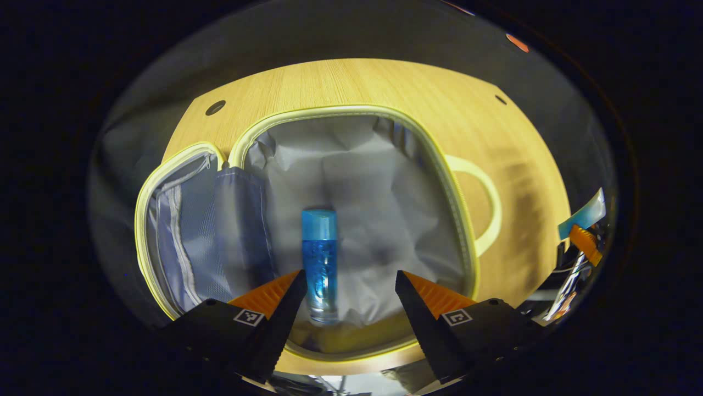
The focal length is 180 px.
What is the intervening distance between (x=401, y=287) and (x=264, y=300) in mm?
107

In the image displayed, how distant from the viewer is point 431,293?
99 mm

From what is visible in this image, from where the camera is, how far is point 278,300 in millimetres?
90

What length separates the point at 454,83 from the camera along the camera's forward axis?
0.663ft

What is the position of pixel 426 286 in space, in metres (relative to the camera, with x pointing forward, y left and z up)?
(0.111, -0.058, -0.074)

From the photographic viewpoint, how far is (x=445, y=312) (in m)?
0.072

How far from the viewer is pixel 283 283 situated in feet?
0.382

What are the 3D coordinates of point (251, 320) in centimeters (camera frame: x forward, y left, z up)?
(5.7, 5.0, -6.8)

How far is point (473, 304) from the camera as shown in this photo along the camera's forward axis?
0.222 feet

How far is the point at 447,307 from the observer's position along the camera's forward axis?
0.254 feet

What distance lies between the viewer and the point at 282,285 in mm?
113
